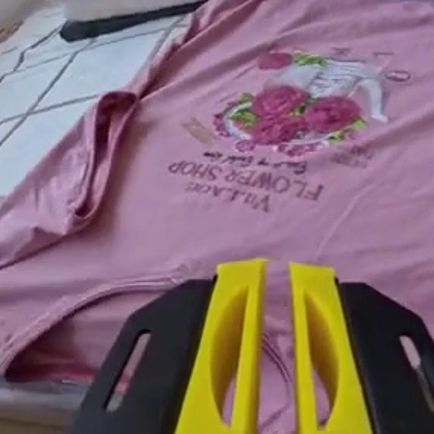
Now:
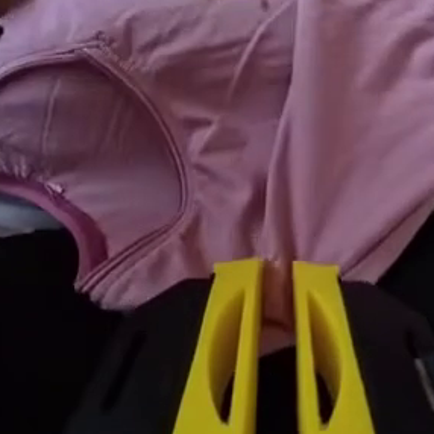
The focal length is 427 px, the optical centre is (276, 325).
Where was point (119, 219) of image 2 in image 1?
hidden
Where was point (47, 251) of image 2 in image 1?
out of view
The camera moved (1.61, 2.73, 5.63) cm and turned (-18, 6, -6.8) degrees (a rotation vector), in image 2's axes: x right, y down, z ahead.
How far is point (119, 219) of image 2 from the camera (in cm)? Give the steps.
Same point in image 1: hidden, so can't triangulate
Depth ~ 23.3 cm
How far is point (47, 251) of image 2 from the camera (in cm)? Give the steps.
Same point in image 1: out of view, so can't triangulate
Depth ~ 22.2 cm
